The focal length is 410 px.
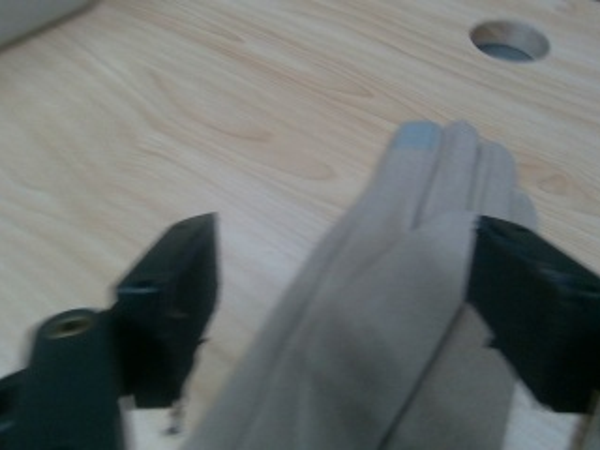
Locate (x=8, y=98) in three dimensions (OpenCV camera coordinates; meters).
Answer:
(-0.170, -0.074, 0.238)

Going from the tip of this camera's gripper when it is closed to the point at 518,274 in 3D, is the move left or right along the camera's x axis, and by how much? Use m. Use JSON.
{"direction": "right", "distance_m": 0.031}

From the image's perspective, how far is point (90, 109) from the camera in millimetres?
230

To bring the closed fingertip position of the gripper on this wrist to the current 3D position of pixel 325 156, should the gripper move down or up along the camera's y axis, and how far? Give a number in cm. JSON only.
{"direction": "up", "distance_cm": 4.1}

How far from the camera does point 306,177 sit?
19.8 cm

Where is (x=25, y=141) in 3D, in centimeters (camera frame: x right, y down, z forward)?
(-14.6, -4.4, 21.6)

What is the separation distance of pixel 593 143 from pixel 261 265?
0.181 meters

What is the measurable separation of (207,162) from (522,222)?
150 millimetres

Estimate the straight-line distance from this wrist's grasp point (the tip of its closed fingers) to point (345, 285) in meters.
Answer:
0.049

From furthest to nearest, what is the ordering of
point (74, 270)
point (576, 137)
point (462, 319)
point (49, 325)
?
point (576, 137) → point (74, 270) → point (462, 319) → point (49, 325)

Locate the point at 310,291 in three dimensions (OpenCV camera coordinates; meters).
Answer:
(0.004, 0.027, 0.163)

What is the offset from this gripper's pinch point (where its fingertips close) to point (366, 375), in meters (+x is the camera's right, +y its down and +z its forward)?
(0.012, 0.044, 0.022)

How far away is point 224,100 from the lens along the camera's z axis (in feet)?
0.763

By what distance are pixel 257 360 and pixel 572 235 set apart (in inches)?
5.68

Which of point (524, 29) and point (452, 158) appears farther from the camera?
point (524, 29)

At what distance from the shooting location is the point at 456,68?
24.5cm

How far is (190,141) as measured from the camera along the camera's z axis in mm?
214

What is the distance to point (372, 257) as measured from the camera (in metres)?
0.163

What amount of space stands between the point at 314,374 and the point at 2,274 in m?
0.136

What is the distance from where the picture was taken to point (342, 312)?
0.483 ft

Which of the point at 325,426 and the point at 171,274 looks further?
the point at 325,426

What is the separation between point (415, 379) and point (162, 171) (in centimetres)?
15.0

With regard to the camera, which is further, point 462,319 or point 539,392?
point 462,319

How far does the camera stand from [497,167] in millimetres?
189

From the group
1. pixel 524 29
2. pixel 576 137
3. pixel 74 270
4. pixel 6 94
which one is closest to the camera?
pixel 74 270

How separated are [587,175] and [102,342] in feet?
0.719

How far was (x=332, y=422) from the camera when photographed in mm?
130
